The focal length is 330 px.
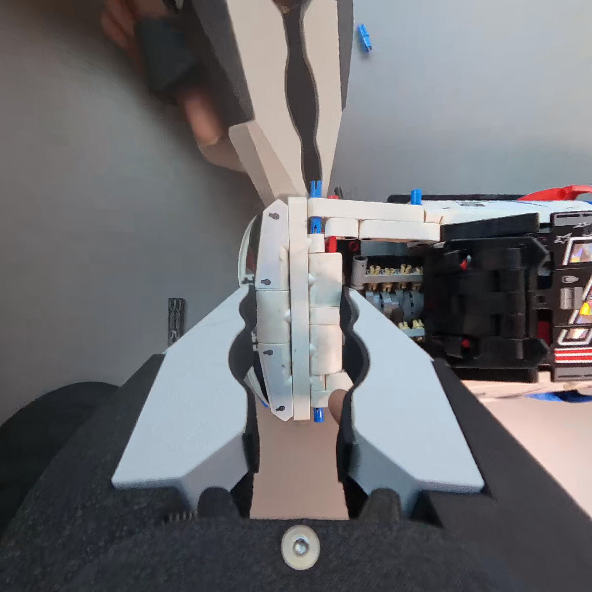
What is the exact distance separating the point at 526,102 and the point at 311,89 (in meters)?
0.159

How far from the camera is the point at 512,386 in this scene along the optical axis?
0.145 m

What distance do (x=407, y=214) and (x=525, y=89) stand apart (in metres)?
0.145

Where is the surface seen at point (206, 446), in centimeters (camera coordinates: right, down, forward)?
(-1.9, 3.2, 6.7)

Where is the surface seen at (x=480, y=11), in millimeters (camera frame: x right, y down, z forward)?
(115, -174, 213)

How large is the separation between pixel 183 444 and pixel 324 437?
14.5cm

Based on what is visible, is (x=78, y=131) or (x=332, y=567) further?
(x=78, y=131)

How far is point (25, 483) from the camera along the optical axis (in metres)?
0.161

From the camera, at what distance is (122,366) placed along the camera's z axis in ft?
0.613

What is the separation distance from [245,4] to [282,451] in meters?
0.206

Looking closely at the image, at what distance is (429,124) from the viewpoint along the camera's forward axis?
0.207 meters

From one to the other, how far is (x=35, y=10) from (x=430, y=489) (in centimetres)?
28.8

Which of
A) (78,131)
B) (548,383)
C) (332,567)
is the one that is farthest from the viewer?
(78,131)

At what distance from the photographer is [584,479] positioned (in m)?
0.205

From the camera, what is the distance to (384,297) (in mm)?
163

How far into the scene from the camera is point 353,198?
202mm

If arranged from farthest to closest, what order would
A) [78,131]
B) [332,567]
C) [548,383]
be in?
[78,131]
[548,383]
[332,567]

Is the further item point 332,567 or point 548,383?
point 548,383

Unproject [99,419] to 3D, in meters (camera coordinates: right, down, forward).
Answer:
(-0.044, 0.028, 0.073)

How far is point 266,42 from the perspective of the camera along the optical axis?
0.405 feet

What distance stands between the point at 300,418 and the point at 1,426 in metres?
0.159

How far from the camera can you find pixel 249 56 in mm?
119
